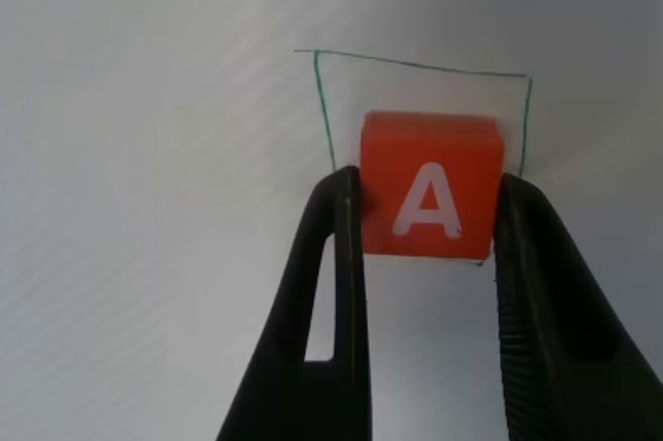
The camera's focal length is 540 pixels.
**Question:** What's the minimum gripper opening that fits around the block at pixel (430, 165) in mm? No need to be exact.
**Answer:** 29

**Question:** How far from the camera would you say the block at pixel (430, 165) is in mm? No need to be exact.
**Answer:** 113

